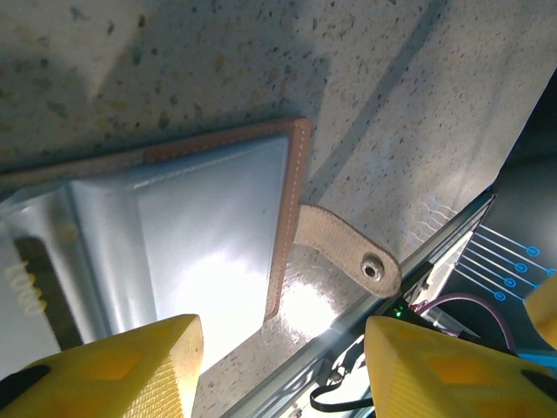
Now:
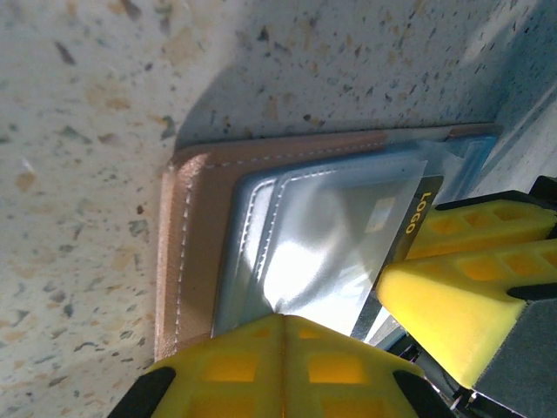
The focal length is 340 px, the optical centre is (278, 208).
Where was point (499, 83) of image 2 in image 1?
[239, 61]
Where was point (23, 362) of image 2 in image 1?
out of view
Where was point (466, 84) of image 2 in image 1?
[130, 83]
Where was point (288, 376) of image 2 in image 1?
on the gripper
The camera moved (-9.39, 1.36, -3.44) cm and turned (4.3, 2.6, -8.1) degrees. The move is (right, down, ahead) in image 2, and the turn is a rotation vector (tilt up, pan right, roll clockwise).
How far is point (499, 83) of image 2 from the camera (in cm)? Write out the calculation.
Match in image 1: (239, 61)
Lens distortion: small
Corrected for the turn = (239, 61) rotated by (-4.3, -2.6, 8.1) degrees = (244, 85)
Shift in x = 244 - 499 = -255 px
Pixels from centre = 244 - 278 = -34 px
Depth = (focal length * move right - pixels from centre * move ahead) / shift = (340 * (-9.39) - (-34) * (-3.44)) / (-255) = (-3192.6 - 116.96) / (-255) = -3309.56 / (-255) = 13.0 cm
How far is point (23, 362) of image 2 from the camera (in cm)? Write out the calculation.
Match in image 1: out of view, so can't triangulate
Depth: about 5.6 cm
